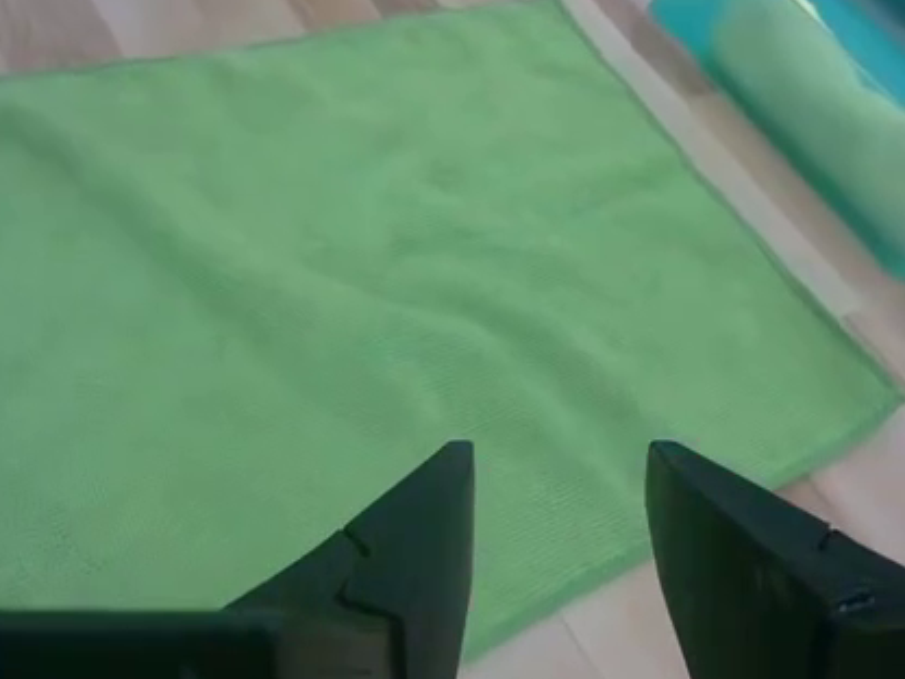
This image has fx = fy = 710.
**Given the gripper's current pointing direction, how far ahead of the fingertips is the green towel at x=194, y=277?**
17.5cm

**Looking at the gripper, is the green towel off to its left or its right?**
left

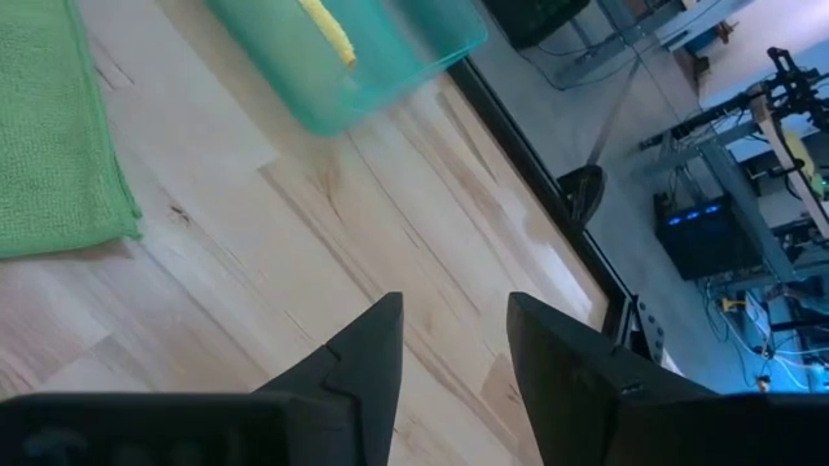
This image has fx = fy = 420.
**Given the gripper's current pointing direction, how far ahead of the fingertips is the green towel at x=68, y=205?**
8.4cm

**Looking at the gripper, is the green towel off to its left or its right?**
left

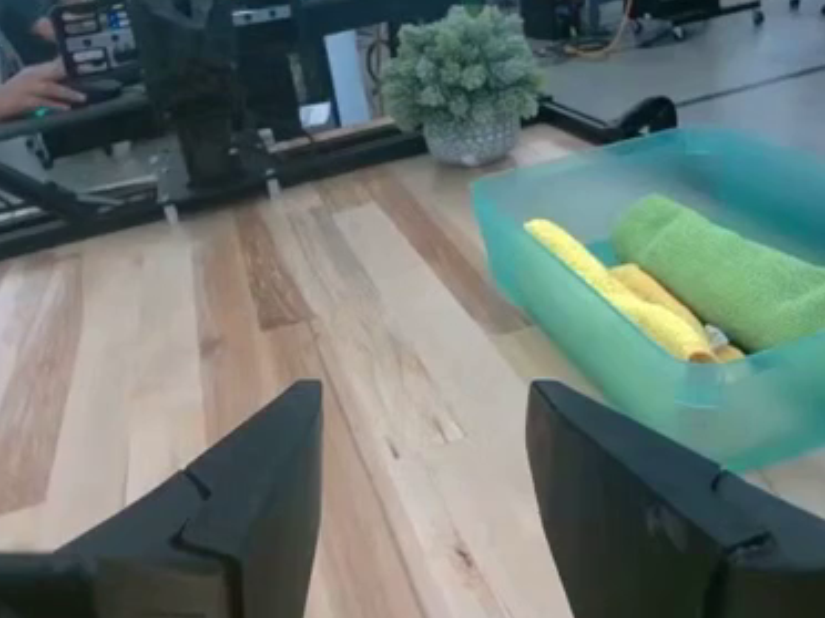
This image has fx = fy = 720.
**Given the gripper's current pointing direction, how far ahead of the fingertips is the yellow towel at x=661, y=324?**
21.3cm

**Looking at the gripper, is the green towel at x=770, y=297 off to its left or its right?**
right

